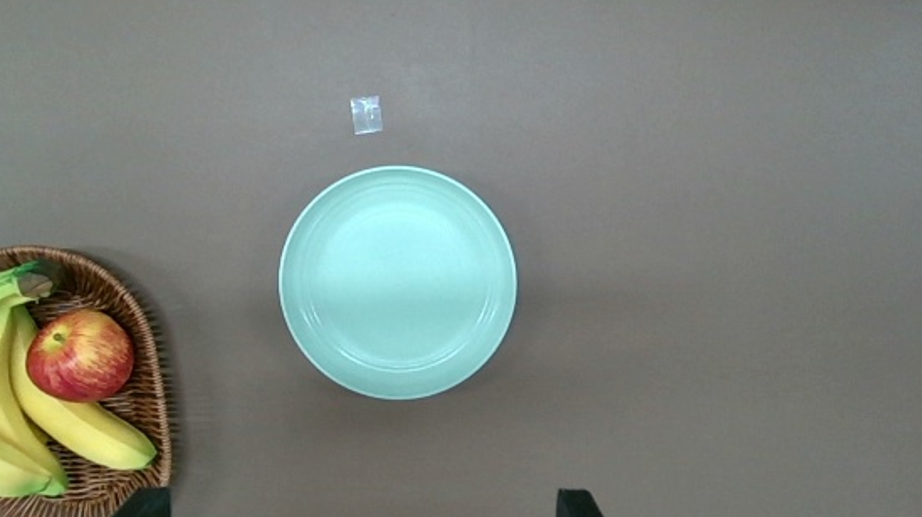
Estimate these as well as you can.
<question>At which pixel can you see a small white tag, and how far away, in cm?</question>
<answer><365, 114>, 54.9 cm</answer>
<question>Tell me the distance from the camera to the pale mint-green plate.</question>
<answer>56.1 cm</answer>
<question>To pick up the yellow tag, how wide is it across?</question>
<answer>Not in this picture</answer>
